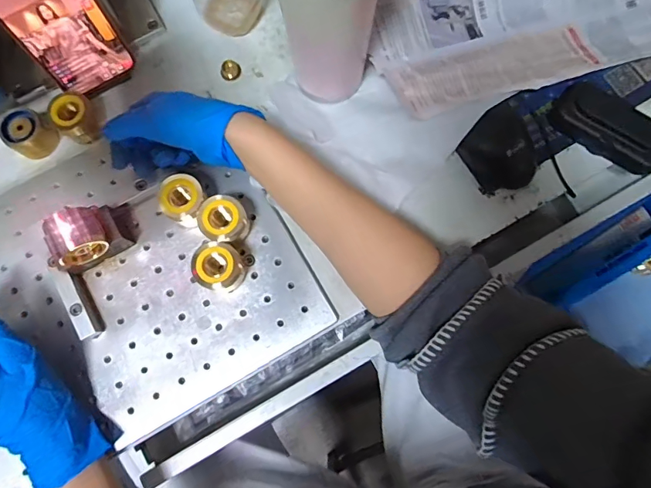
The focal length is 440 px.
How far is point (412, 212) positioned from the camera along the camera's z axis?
411 millimetres

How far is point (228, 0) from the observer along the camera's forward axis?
44.9 centimetres

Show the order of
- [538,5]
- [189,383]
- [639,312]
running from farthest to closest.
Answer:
[639,312], [538,5], [189,383]

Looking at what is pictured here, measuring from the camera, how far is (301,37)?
1.191ft

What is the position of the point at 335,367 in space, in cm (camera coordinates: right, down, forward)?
(1.0, 12.1, 42.7)

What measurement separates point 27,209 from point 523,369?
452 millimetres

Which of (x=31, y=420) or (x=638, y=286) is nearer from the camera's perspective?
(x=31, y=420)

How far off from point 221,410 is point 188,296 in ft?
0.429

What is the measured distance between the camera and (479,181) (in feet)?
1.397

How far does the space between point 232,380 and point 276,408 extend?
0.224ft

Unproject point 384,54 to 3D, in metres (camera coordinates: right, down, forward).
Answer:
(0.057, -0.183, 0.422)

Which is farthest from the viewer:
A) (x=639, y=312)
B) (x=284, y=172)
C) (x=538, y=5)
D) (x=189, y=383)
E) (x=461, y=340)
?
(x=639, y=312)

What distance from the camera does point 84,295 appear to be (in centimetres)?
39.2

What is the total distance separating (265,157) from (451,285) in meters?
0.175

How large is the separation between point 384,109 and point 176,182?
203 mm

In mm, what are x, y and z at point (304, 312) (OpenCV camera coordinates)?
(-19, 62, 395)

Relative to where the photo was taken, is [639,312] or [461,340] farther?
[639,312]

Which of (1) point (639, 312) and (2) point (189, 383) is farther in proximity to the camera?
(1) point (639, 312)

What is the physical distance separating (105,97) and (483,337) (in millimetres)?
428

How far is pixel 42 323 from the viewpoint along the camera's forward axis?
397 mm

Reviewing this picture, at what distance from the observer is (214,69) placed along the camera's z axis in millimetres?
455

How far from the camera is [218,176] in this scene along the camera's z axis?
0.425m

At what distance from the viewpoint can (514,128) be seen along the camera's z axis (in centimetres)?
40.0
